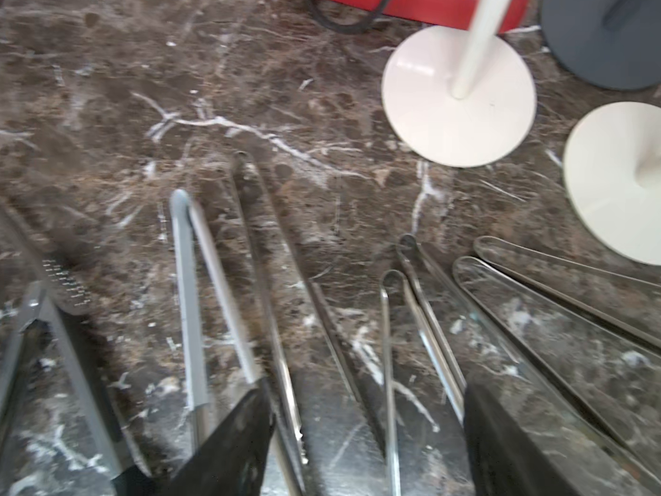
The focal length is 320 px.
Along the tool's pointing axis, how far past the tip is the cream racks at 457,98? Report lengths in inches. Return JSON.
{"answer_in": 9.6}

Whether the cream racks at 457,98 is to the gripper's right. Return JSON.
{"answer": true}

